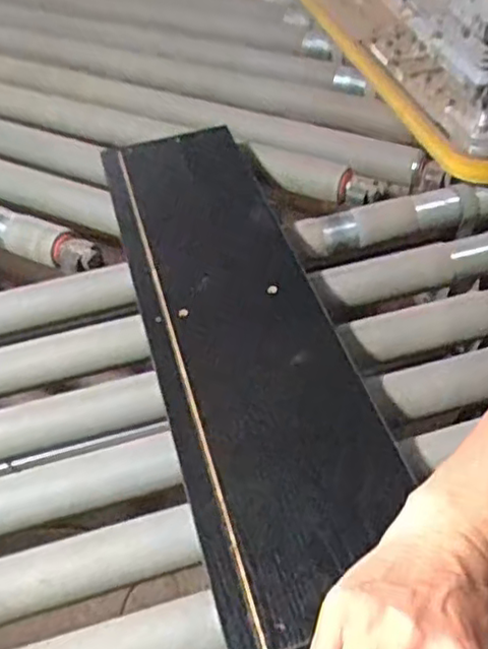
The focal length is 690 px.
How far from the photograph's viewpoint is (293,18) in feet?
3.89

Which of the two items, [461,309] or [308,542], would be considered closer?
[308,542]

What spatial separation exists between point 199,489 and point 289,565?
0.322 feet

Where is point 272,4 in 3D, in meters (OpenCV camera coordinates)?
(0.052, -0.559, 1.212)

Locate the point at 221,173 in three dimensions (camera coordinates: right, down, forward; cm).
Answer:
(-2.7, -18.3, 84.1)

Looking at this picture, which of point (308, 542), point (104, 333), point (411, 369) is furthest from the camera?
point (104, 333)

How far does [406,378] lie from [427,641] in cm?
38.2

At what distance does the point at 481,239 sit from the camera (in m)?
0.81

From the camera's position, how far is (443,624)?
1.047 feet

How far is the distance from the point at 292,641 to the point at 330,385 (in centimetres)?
22.4

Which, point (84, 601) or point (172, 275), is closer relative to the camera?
point (84, 601)

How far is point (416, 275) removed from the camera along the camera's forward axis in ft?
2.63

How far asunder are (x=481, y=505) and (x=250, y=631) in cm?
19.3

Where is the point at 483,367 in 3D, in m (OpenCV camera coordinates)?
(0.241, 0.043, 0.679)

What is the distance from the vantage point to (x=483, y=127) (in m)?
0.83

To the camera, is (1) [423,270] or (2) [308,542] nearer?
(2) [308,542]

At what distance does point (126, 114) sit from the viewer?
1.07 m

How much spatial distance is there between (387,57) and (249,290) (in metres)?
0.49

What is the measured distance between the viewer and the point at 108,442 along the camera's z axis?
662 millimetres

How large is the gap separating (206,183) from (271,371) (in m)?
0.29

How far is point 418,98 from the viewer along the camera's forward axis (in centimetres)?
90.3

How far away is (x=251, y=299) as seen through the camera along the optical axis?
2.284 feet

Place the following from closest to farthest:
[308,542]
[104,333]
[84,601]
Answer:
1. [308,542]
2. [84,601]
3. [104,333]
